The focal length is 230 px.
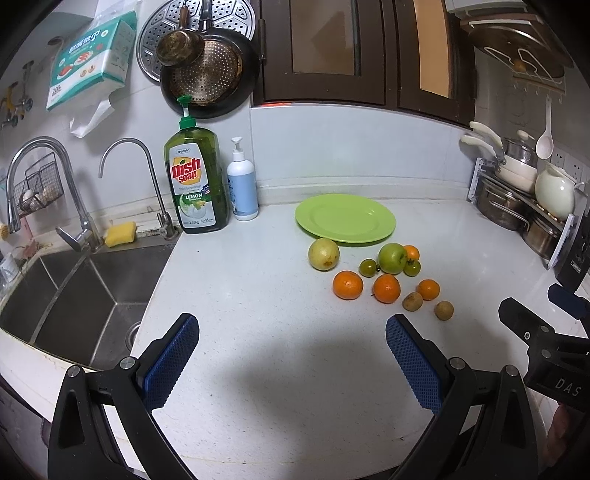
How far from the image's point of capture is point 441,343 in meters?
0.229

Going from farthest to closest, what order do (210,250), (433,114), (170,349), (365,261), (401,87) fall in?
(433,114) > (401,87) > (210,250) > (365,261) > (170,349)

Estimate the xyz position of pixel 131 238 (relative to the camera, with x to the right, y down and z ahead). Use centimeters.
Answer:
(-41.3, -3.0, 47.6)

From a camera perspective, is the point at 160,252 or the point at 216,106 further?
the point at 160,252

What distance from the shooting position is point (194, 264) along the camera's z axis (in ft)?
1.249

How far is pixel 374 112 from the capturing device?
462 mm

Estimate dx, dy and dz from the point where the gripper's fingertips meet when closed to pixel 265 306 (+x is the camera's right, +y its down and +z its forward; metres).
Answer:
(-0.037, 0.042, 0.172)

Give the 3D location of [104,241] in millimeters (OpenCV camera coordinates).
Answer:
(-532, -25, 478)

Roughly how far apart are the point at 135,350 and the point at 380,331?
327 mm

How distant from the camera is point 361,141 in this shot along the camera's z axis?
50.9cm

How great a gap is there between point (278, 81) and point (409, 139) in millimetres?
379

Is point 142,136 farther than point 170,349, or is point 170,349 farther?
point 142,136

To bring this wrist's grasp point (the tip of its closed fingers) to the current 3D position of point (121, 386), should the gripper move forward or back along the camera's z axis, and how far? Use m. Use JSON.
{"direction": "back", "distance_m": 0.081}

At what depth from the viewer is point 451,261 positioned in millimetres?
361

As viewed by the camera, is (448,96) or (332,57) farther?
(448,96)

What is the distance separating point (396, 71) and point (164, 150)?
63.3cm

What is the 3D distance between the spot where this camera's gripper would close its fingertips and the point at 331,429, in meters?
0.147

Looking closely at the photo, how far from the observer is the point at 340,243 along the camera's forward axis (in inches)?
16.48

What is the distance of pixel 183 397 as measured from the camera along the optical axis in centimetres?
19.0

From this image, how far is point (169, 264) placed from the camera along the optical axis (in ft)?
1.258

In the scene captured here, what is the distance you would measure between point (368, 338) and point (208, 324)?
0.680 ft

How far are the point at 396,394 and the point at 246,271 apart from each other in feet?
0.927

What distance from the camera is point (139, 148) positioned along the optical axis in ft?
1.436

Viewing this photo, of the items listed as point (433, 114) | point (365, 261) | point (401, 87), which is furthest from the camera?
point (433, 114)

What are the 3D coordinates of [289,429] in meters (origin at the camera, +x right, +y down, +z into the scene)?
(-0.003, 0.172, 0.169)

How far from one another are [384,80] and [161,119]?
1.956ft

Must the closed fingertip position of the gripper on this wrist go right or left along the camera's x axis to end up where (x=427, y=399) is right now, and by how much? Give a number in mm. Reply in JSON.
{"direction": "right", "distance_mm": 49}
